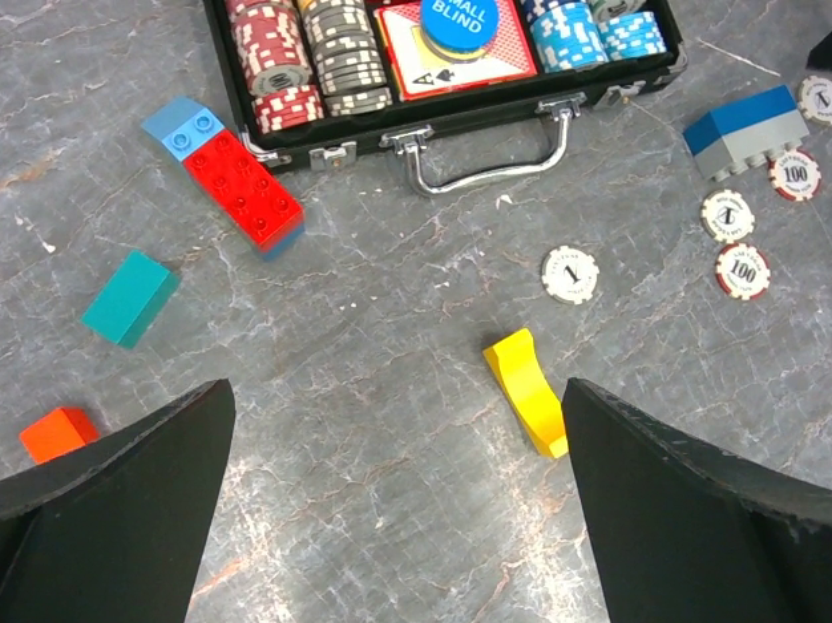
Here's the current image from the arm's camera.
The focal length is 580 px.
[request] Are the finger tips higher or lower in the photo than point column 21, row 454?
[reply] Higher.
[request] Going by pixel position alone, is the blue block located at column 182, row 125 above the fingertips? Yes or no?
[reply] Yes.
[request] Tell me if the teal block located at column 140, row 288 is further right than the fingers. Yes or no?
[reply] No.
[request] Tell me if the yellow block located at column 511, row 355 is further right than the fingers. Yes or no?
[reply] Yes.
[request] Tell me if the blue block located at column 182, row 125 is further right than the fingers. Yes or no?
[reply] No.
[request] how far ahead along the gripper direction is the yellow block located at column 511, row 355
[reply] About 12.3 centimeters.
